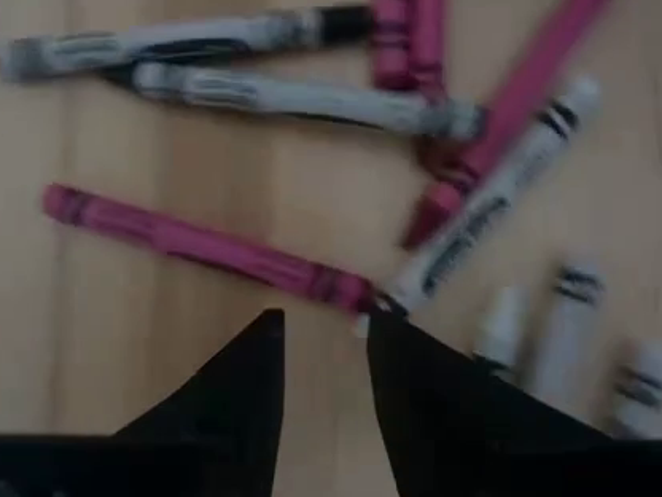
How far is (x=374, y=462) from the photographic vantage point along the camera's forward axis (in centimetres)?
12.5

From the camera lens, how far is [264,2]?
0.410 ft

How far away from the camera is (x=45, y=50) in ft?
0.375

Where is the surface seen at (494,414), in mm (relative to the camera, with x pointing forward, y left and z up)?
(66, -20, -21)

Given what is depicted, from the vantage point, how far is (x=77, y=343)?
120 mm

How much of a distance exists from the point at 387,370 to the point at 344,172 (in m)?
0.053

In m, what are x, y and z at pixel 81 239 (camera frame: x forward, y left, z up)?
(0.120, 0.061, 0.002)

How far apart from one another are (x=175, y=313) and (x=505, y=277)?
81mm

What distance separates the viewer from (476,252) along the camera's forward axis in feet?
0.424

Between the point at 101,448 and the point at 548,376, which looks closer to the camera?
the point at 101,448

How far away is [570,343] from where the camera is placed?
0.126 m

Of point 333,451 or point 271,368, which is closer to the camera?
point 271,368

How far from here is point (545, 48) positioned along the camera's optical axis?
0.125 metres

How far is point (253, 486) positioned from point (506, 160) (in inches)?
3.68

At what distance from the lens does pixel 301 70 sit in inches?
4.94

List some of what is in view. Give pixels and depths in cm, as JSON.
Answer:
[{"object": "pink crayon", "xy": [202, 249], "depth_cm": 11.7}]

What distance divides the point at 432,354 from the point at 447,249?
0.042 meters
